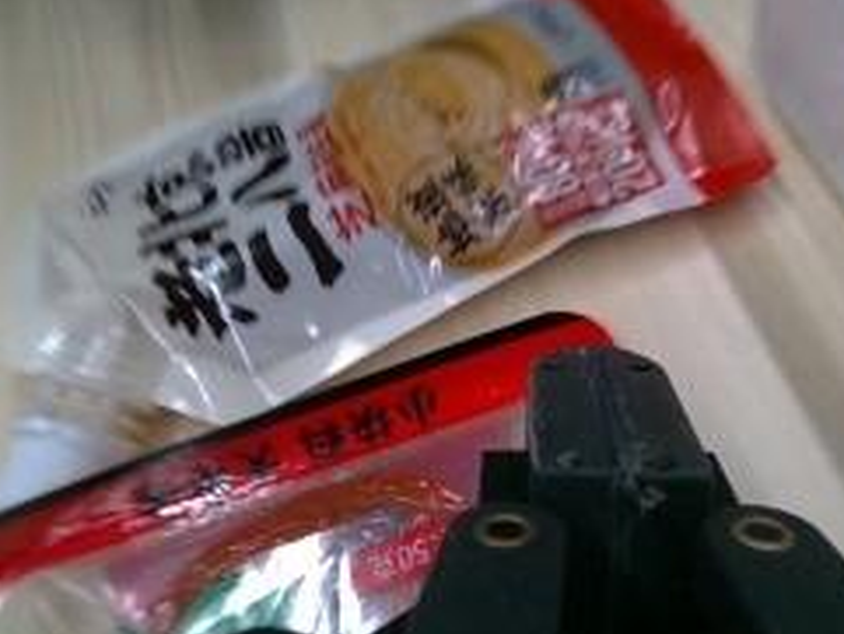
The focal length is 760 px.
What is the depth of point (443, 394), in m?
0.135
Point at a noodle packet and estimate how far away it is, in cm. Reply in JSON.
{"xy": [281, 236], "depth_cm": 14.9}
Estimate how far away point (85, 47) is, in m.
0.220
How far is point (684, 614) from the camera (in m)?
0.079
